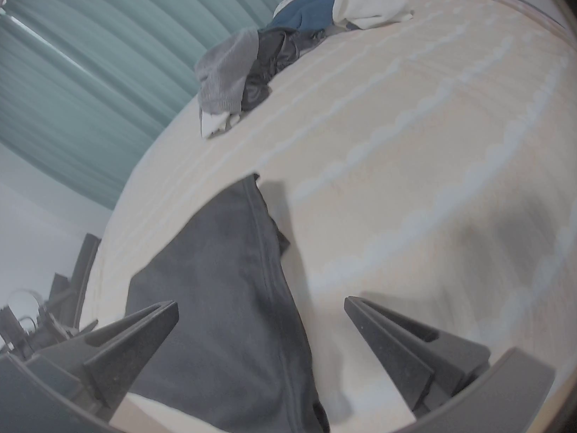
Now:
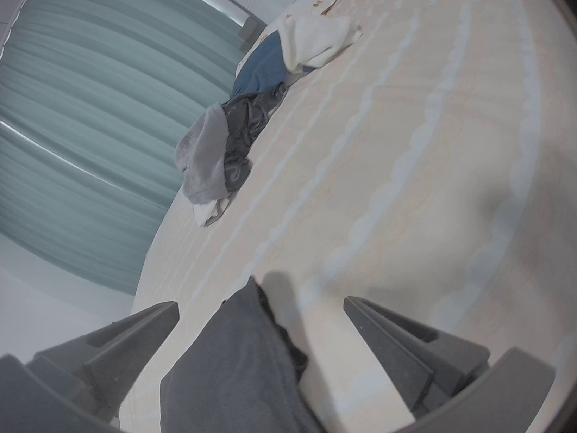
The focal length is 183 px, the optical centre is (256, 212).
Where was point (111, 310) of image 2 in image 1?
[87, 221]
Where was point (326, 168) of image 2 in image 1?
[342, 104]
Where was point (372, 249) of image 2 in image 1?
[363, 164]
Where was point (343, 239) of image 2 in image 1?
[342, 154]
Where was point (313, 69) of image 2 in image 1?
[356, 28]
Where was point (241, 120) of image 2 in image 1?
[272, 49]
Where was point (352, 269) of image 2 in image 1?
[343, 176]
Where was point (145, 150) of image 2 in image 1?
[156, 63]
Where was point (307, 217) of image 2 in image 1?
[314, 136]
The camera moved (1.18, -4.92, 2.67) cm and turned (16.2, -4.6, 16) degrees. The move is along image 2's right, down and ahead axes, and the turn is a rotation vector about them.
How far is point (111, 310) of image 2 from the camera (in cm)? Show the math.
Same point in image 1: (87, 221)
Lens distortion: too large to triangulate
Estimated depth ≈ 184.3 cm
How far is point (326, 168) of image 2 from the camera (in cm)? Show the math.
Same point in image 1: (342, 104)
Lens distortion: too large to triangulate
Estimated depth ≈ 17.2 cm
